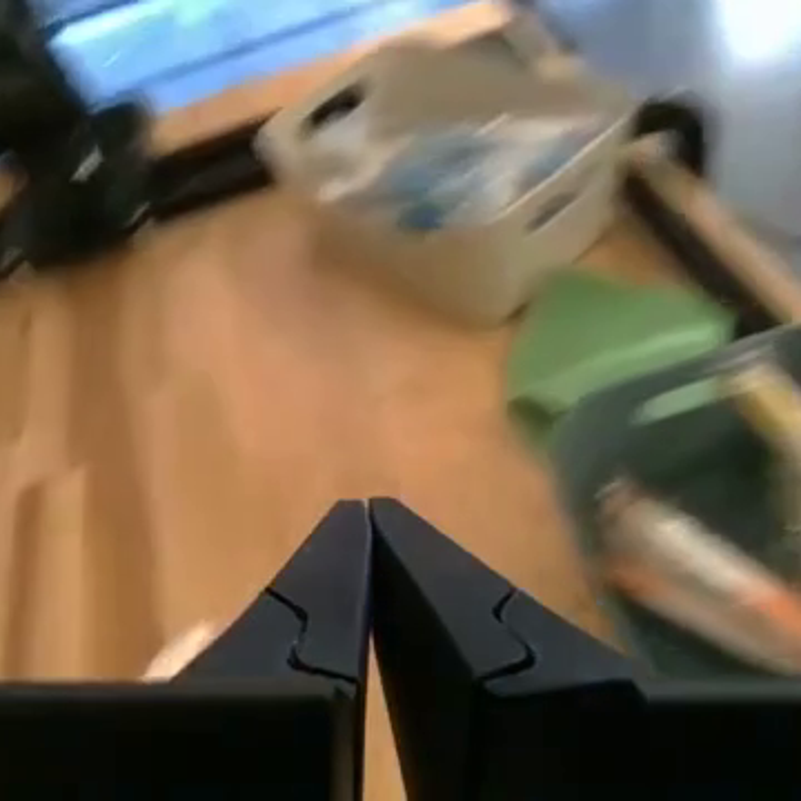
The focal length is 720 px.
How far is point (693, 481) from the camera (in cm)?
30.9
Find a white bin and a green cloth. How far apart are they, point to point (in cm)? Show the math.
White bin: pixel (475, 268), depth ≈ 38.3 cm
Green cloth: pixel (608, 330), depth ≈ 37.4 cm
Difference in the image plane ≈ 7.6 cm
Depth difference = 38.3 - 37.4 = 0.9 cm
Distance = √(difference in the image plane² + depth difference²) = √(7.6² + 0.9²) = 7.7 cm
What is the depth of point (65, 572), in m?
0.384
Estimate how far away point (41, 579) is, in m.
0.385
